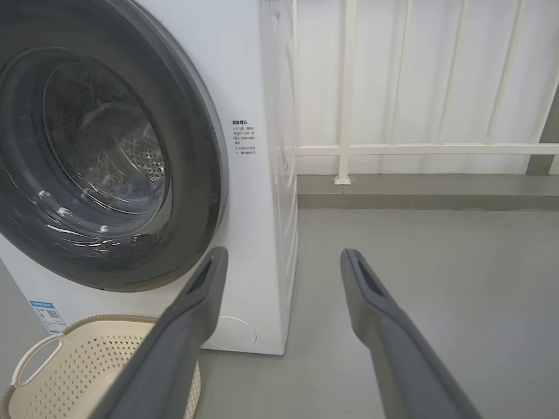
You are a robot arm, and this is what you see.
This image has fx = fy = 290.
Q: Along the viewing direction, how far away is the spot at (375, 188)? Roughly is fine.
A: about 115 cm
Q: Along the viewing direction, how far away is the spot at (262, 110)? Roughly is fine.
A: about 36 cm
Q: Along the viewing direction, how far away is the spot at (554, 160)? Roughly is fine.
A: about 110 cm
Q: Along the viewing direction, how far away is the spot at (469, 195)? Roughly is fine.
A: about 109 cm
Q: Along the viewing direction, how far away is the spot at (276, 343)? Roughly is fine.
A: about 54 cm
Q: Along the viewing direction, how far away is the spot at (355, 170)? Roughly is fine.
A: about 126 cm
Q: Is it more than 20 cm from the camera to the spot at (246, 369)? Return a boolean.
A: true
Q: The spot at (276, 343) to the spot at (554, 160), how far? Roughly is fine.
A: about 129 cm
